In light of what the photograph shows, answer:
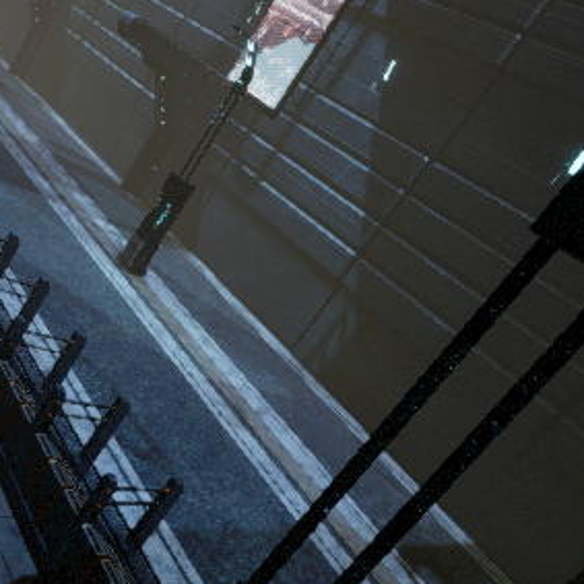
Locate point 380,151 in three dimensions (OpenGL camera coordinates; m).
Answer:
(2.07, 3.49, -17.77)

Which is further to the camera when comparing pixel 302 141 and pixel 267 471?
pixel 302 141

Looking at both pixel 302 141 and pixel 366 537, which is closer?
pixel 366 537

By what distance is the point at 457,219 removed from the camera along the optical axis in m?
16.2

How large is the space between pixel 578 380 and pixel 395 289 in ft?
14.6

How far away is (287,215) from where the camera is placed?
62.3 feet

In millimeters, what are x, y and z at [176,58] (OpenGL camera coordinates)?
(-3813, 7274, -21103)

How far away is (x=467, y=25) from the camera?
1728 cm

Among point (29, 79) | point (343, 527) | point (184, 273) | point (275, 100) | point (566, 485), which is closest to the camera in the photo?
point (343, 527)

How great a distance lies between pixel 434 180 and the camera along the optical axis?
1670 centimetres

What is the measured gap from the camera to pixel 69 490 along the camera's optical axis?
5820mm

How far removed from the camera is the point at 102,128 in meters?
25.8

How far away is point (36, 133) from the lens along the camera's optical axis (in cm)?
2201

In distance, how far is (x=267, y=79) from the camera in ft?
68.1

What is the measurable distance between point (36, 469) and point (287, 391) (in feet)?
30.3

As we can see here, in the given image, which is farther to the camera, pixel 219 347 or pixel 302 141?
pixel 302 141

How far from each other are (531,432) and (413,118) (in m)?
8.23

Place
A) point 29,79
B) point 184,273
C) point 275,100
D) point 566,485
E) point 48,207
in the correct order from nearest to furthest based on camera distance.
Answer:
1. point 566,485
2. point 48,207
3. point 184,273
4. point 275,100
5. point 29,79

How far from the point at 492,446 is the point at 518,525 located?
1618mm

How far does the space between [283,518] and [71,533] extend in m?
4.68

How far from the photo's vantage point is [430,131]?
17355 millimetres

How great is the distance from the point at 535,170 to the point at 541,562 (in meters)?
8.17

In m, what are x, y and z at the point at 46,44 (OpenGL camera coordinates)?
(-11.55, 11.40, -30.04)
